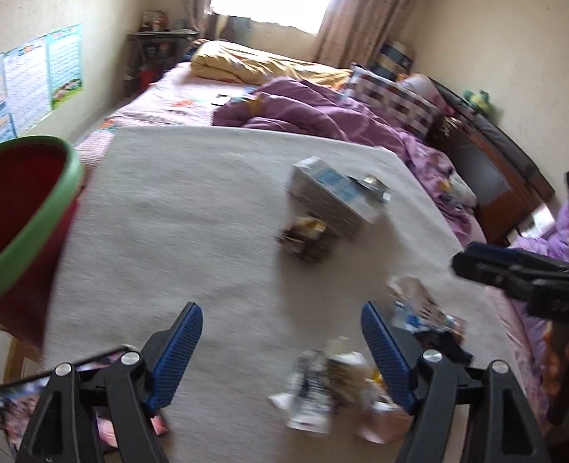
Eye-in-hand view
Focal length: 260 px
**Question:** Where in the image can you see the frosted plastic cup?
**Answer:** Not found.

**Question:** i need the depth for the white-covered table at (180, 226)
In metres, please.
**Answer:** 0.238 meters.

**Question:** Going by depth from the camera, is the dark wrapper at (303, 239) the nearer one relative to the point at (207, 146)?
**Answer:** Yes.

